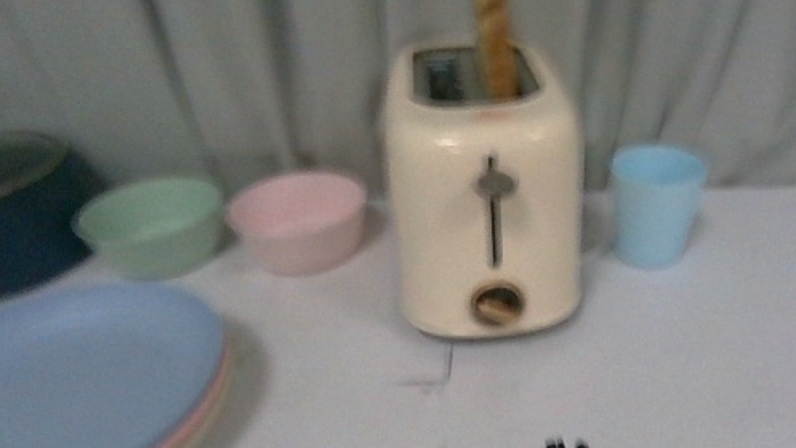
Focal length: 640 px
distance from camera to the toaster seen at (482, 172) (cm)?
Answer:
The camera is 39.0cm from the toaster seen at (482, 172).
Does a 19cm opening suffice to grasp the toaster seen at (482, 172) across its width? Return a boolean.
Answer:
True
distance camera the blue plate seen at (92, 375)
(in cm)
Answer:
I'd estimate 44.5cm.
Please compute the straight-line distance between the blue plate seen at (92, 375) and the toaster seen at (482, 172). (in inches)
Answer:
About 12.2in.
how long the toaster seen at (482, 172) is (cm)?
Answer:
It comes to about 18.1cm.
